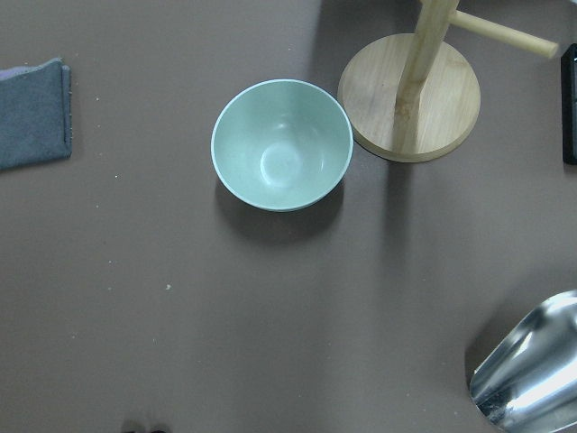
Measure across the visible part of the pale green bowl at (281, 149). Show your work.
Real span ≈ 13.2 cm
Opposite edges: (211, 145), (352, 145)
Span in the image = 352 - 211 = 141 px
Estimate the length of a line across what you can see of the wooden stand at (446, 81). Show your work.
Real span ≈ 12.1 cm
Opposite edges: (402, 34), (477, 114)
Span in the image = √((477 - 402)² + (114 - 34)²) = 110 px
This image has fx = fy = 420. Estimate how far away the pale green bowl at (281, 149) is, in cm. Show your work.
Depth = focal length × real span / span in the image = 420 × 13.2 / 141 = 39.3 cm
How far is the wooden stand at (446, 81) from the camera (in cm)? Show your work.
Depth = focal length × real span / span in the image = 420 × 12.1 / 110 = 46.2 cm
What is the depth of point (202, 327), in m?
0.41
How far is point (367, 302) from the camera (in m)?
0.40
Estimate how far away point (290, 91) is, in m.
0.41
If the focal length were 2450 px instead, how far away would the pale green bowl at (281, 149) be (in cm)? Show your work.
Depth = focal length × real span / span in the image = 2450 × 13.2 / 141 = 229.4 cm
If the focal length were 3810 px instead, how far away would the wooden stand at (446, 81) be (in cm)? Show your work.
Depth = focal length × real span / span in the image = 3810 × 12.1 / 110 = 419.1 cm
